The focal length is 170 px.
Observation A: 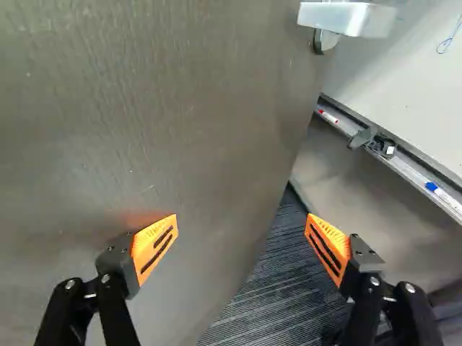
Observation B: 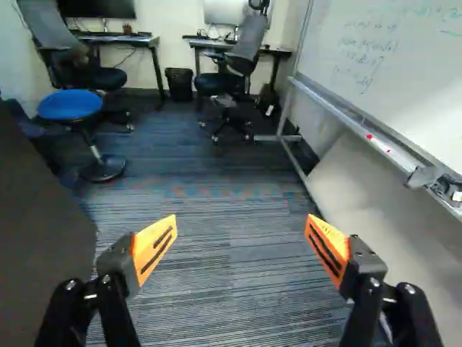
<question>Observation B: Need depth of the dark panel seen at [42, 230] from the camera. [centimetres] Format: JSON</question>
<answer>{"result_cm": 60.3}</answer>
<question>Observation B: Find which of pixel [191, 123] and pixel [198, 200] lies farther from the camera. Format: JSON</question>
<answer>{"result": "pixel [191, 123]"}</answer>
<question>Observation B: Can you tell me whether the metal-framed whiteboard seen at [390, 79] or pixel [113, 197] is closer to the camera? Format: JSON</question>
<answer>{"result": "metal-framed whiteboard seen at [390, 79]"}</answer>
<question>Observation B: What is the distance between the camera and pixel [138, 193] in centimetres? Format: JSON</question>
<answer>{"result_cm": 123.4}</answer>
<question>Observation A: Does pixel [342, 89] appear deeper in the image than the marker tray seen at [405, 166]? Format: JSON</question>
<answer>{"result": true}</answer>
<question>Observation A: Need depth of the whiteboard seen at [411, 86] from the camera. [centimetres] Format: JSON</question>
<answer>{"result_cm": 50.6}</answer>
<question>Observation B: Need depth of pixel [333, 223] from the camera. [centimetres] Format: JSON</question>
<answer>{"result_cm": 116.3}</answer>
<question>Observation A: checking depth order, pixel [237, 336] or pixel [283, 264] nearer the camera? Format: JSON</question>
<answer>{"result": "pixel [237, 336]"}</answer>
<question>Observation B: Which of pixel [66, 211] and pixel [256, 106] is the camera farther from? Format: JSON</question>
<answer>{"result": "pixel [256, 106]"}</answer>
